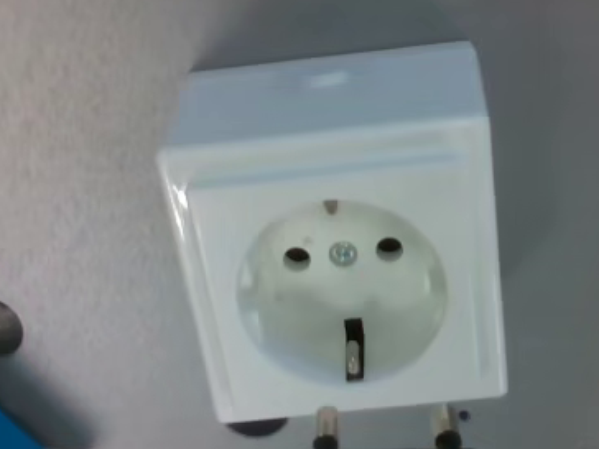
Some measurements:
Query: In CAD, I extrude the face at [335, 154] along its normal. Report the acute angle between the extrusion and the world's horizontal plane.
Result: 68°
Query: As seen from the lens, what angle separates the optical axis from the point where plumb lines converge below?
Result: 27°
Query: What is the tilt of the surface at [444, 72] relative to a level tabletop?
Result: 90°
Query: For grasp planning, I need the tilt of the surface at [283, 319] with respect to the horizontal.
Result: 62°
